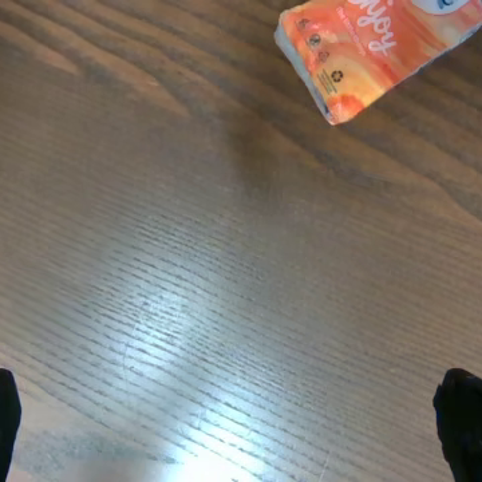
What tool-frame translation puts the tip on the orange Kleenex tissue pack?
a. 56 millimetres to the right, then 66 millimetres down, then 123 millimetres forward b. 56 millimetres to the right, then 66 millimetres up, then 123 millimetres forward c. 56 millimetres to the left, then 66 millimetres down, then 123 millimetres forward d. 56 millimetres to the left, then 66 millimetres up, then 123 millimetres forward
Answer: b. 56 millimetres to the right, then 66 millimetres up, then 123 millimetres forward
